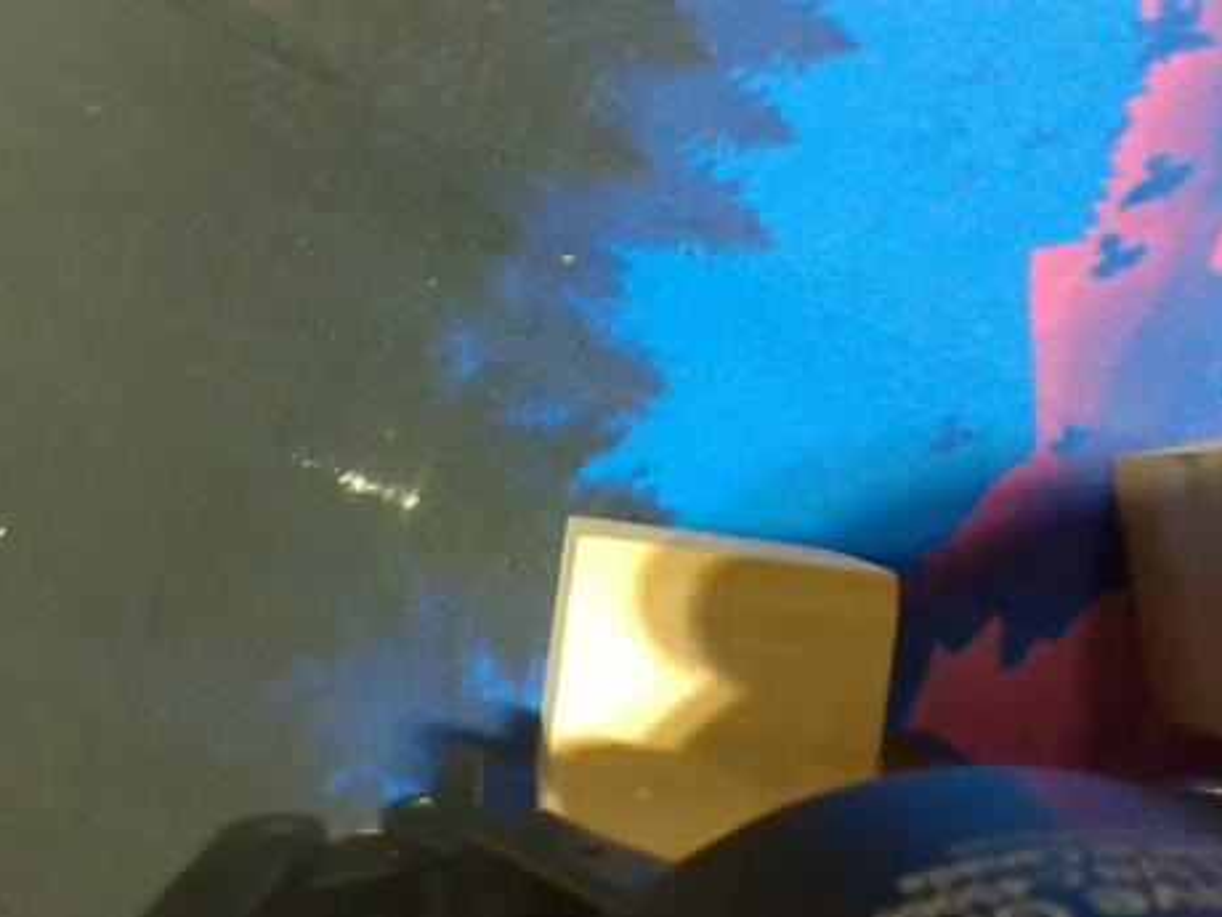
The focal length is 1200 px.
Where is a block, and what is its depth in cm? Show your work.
Position in the image: (723, 633)
Edge pixels: (547, 677), (884, 722)
Size in the image = √((884 - 547)² + (722 - 677)²) = 340 px
Real size ≈ 6.2 cm
Distance = focal length × real size / size in the image = 1200 × 6.2 / 340 = 21.9 cm
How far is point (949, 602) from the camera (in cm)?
27.7
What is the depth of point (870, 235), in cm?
27.9
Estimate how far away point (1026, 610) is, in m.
0.277
